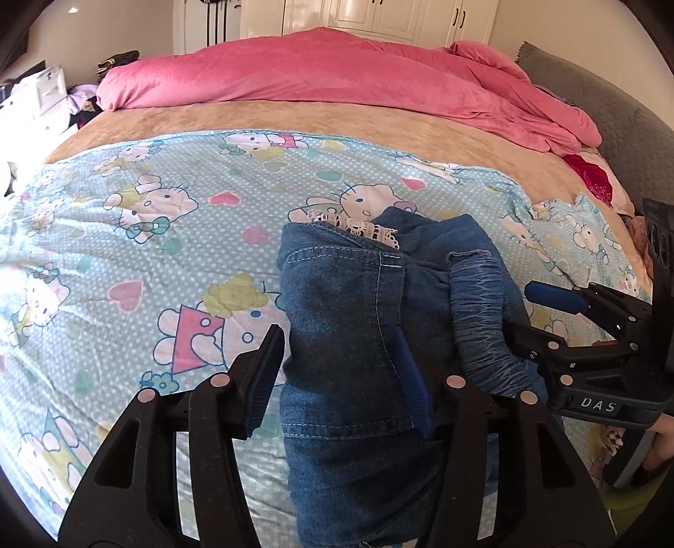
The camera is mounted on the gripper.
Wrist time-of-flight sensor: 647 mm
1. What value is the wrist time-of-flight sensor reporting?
647 mm
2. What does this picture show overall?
Black grippers are working around a folded blue denim garment on a bed with a cartoon-cat sheet, with a pink duvet behind it.
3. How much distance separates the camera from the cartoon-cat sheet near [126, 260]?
17.2 centimeters, roughly.
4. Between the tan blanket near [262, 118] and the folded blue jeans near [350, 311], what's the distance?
Just about 39.1 centimeters.
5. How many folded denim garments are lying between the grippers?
One
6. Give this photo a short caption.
Folding denim on a bed
